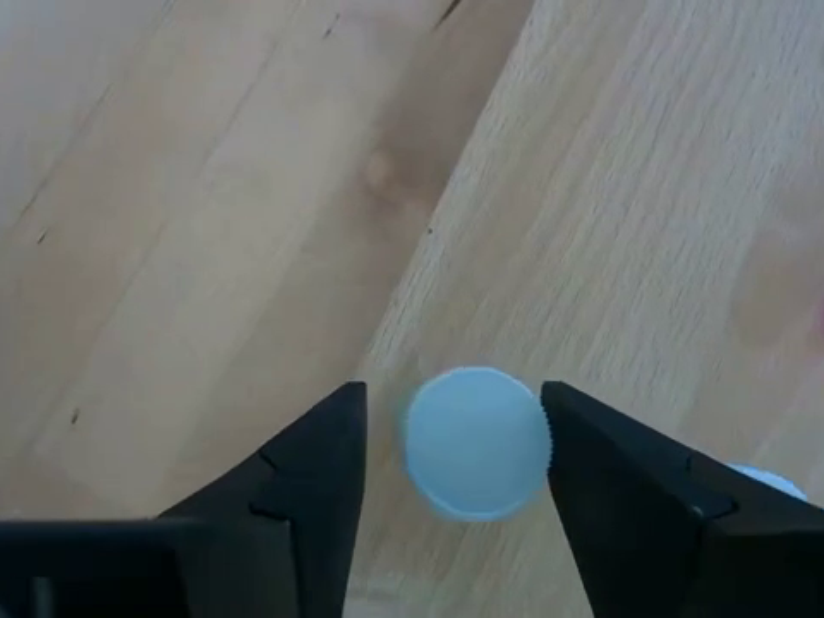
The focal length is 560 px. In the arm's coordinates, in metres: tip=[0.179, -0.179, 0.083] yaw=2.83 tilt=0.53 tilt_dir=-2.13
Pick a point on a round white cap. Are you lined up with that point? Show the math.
Round white cap: pixel (479, 442)
Going straight down, the gripper lands at: (451, 410)
Offset right in the image: about 0.001 m
Offset up in the image: about -0.005 m
Image right, in the arm's axes = (cos(yaw), sin(yaw)) = (cos(2.83), sin(2.83)) = (-0.952, 0.307)
Image up, in the arm's axes = (-sin(yaw), cos(yaw)) = (-0.307, -0.952)
Move = offset right * image right + offset up * image up = 0.001 * (-0.952, 0.307) + (-0.005) * (-0.307, -0.952) = (0.001, 0.005) m
New position = tip + move = (0.179, -0.179) + (0.001, 0.005) = (0.180, -0.174) m
Length of the move = sqrt(0.001^2 + 0.005^2) = 0.005 m
Lined up (within 0.02 m)? 0.005 < 0.02, so yes
